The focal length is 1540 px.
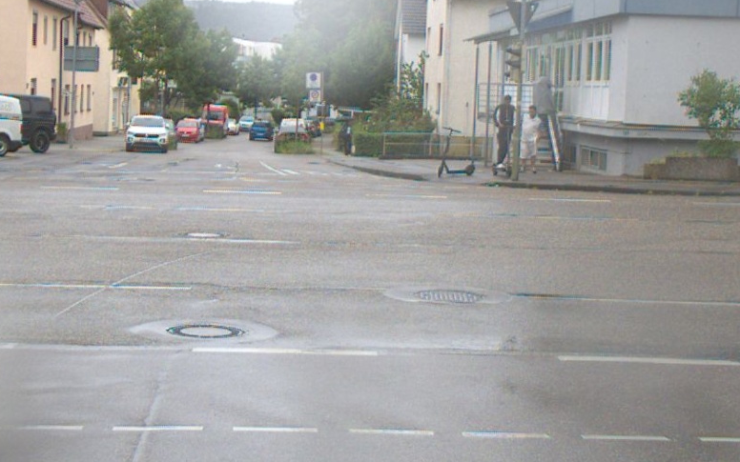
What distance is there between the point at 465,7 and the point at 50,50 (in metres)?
20.1

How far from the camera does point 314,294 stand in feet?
52.0

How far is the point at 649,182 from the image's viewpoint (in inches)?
1324

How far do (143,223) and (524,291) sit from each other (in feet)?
25.5

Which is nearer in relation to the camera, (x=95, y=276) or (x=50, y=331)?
(x=50, y=331)

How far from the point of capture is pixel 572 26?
4559 centimetres

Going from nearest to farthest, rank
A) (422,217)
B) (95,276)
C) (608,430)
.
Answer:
(608,430) < (95,276) < (422,217)

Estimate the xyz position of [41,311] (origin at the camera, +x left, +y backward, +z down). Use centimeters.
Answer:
(309, -1437, 72)

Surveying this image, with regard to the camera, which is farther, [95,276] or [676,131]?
[676,131]

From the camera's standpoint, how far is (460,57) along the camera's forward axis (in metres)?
74.8

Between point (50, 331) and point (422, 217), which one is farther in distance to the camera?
point (422, 217)

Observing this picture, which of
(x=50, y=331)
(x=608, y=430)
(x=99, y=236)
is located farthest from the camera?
(x=99, y=236)

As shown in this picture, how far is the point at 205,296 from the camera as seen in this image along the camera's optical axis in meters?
15.4

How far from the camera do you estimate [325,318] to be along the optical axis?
47.2 feet

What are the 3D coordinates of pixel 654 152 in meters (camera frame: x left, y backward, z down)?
(-6.96, -38.30, -1.84)

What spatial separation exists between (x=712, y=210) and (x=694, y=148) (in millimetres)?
12195

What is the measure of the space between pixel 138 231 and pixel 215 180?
10.7 metres

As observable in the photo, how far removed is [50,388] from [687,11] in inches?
1162

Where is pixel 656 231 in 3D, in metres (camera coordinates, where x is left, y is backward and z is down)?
(-4.26, -23.32, 0.00)

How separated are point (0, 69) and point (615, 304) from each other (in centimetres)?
5279

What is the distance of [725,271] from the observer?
61.4ft

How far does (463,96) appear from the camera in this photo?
75017mm

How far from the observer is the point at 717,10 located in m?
37.8
